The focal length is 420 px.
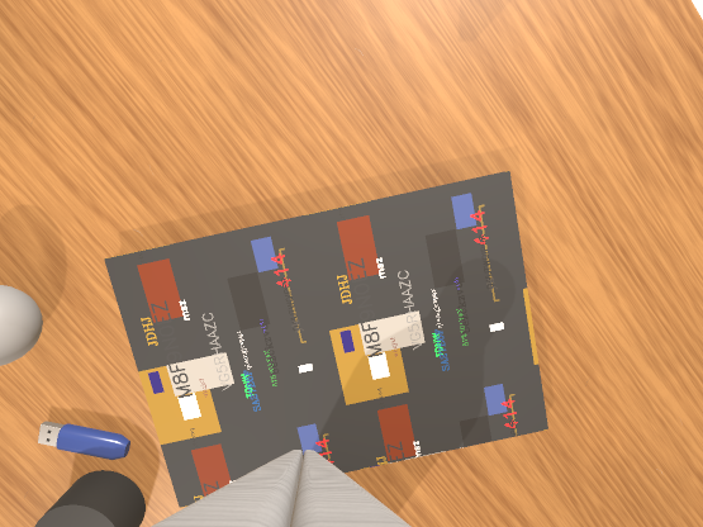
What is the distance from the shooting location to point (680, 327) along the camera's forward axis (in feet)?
0.83

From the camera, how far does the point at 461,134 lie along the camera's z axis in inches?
9.18

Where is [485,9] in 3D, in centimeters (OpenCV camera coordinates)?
(7.1, -13.4, 22.6)

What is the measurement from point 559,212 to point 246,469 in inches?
9.19

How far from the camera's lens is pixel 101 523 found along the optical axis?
217 mm

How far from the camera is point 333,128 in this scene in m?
0.23

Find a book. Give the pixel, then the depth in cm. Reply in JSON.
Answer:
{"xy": [337, 335], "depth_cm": 23.2}

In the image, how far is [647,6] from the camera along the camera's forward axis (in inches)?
9.06

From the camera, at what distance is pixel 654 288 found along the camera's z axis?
0.25 meters

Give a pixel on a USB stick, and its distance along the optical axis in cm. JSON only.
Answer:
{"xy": [84, 440], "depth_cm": 23.3}

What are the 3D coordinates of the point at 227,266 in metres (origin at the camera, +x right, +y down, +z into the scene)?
(-0.067, 0.002, 0.224)

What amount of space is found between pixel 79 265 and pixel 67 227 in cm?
2.2

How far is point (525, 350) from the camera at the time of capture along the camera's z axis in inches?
9.37

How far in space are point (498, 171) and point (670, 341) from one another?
14.8 centimetres

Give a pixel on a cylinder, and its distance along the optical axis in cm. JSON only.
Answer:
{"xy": [88, 525], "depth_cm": 21.7}

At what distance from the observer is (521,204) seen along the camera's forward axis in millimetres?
239

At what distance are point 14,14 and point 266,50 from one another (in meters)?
0.13
